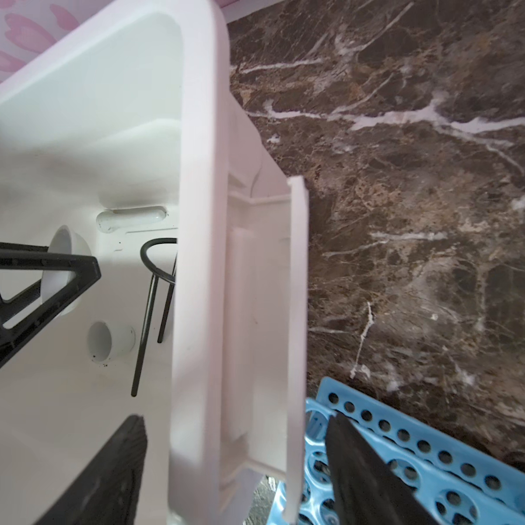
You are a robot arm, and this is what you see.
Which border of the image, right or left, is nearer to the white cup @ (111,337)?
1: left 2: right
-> 1
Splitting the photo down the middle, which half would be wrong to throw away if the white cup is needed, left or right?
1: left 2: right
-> 1
